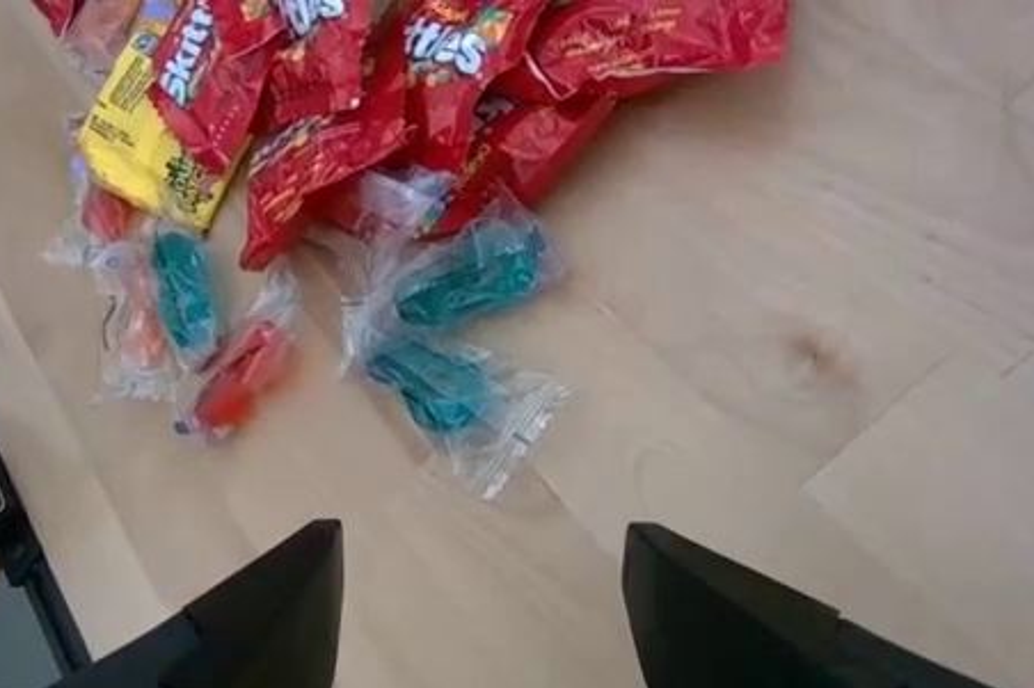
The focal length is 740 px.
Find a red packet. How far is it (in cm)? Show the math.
Position in the image: (614, 46)
Edges: (527, 53), (782, 37)
Apparent size = √((782 − 527)² + (53 − 37)²) = 256 px
True size ≈ 6.7 cm
Distance from the camera = focal length × true size ÷ apparent size = 740 × 6.7 ÷ 256 = 19.4 cm
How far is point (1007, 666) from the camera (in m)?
0.156
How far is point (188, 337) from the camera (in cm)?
27.2
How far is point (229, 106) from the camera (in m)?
0.267
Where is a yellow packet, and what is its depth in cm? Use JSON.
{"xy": [142, 163], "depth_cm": 29.8}
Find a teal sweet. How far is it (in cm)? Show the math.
Position in the image: (181, 270)
Edges: (175, 233), (197, 366)
Apparent size = √((197 − 175)² + (366 − 233)²) = 135 px
True size ≈ 5.3 cm
Distance from the camera = focal length × true size ÷ apparent size = 740 × 5.3 ÷ 135 = 29.1 cm
